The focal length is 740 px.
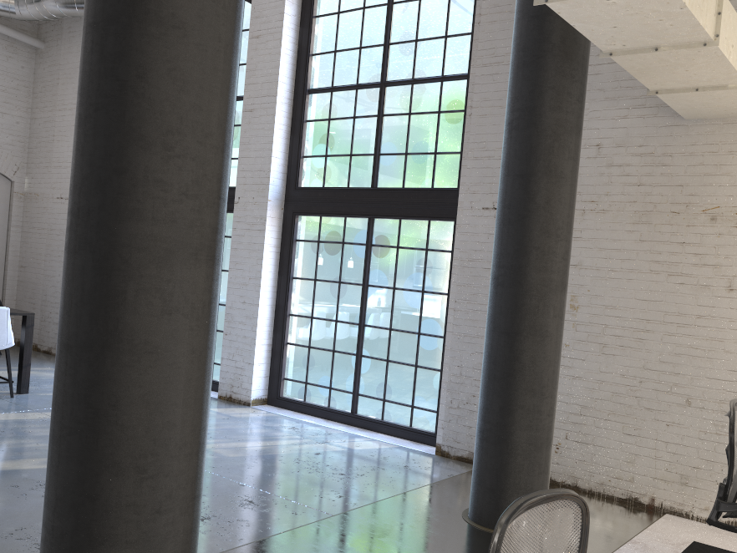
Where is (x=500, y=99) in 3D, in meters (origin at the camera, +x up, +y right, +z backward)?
(1.58, 1.17, -6.60)

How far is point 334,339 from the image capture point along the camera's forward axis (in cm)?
805

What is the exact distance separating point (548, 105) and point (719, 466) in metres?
2.92

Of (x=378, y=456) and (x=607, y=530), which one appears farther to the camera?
(x=378, y=456)

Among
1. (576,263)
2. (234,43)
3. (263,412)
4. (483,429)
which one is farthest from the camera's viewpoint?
(263,412)

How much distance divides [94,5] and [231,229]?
677 centimetres

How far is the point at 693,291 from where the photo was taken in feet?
18.1

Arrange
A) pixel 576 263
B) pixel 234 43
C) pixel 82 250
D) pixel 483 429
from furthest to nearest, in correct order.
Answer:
1. pixel 576 263
2. pixel 483 429
3. pixel 234 43
4. pixel 82 250

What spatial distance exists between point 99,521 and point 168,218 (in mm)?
997

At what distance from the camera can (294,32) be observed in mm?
8457

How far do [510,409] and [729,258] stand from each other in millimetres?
2054

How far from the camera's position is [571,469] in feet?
19.8

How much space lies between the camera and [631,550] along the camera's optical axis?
469 cm

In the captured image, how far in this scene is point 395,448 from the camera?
691 centimetres

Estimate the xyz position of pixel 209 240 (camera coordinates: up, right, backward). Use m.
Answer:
(0.12, -0.54, -2.53)

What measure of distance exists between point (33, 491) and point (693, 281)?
4.88 m

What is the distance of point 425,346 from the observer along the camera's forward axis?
734cm

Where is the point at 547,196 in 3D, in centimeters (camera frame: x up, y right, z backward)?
(52, 117, -482)

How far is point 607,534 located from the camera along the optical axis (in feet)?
16.3

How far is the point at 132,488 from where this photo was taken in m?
2.40

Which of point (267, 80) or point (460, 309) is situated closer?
point (460, 309)

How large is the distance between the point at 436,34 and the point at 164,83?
5526 mm

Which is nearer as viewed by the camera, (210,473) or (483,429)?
(483,429)
